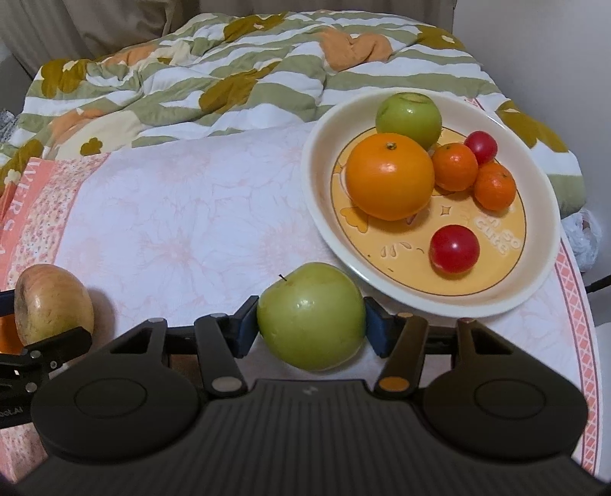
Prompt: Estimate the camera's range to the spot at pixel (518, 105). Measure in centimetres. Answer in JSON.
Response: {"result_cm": 66.0}

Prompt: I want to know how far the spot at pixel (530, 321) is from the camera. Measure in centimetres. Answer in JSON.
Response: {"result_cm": 15.1}

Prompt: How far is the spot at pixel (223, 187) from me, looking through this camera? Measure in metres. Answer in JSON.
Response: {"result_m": 0.221}

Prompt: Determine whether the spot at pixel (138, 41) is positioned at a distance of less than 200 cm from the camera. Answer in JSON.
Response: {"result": true}

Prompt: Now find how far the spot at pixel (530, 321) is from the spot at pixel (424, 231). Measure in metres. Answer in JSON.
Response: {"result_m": 0.108}

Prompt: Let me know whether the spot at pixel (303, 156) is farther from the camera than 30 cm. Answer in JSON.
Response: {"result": false}

